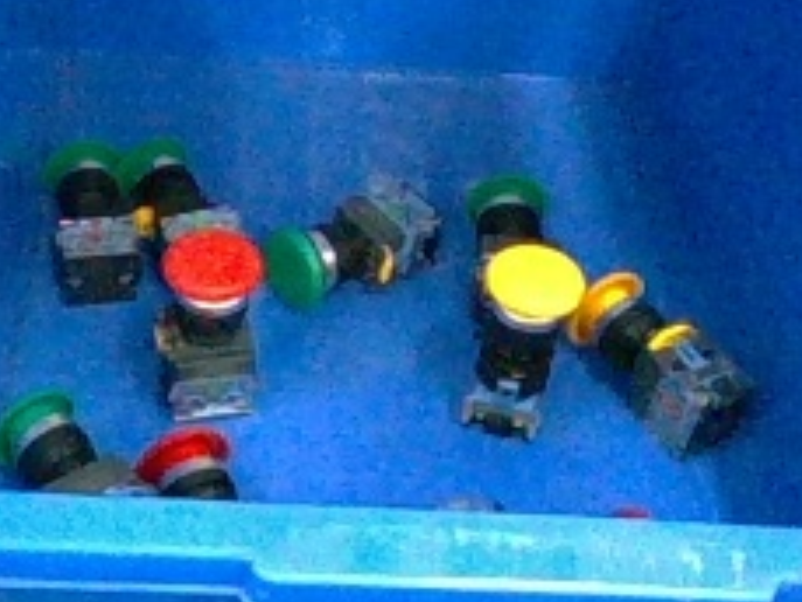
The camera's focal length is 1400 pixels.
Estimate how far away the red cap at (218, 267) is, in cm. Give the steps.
Physical span ≈ 4.0 cm
Endpoints: (162, 267), (264, 267)
Span in the image = 264 - 162 = 102 px
Depth = focal length * physical span / span in the image = 1400 * 4.0 / 102 = 54.9 cm
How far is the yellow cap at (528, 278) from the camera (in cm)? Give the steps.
Physical span ≈ 3.8 cm
Endpoints: (502, 251), (566, 316)
Span in the image = sqrt((566 - 502)^2 + (316 - 251)^2) = 91 px
Depth = focal length * physical span / span in the image = 1400 * 3.8 / 91 = 58.5 cm
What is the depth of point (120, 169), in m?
0.674
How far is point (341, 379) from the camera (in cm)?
60.5
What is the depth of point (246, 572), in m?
0.328
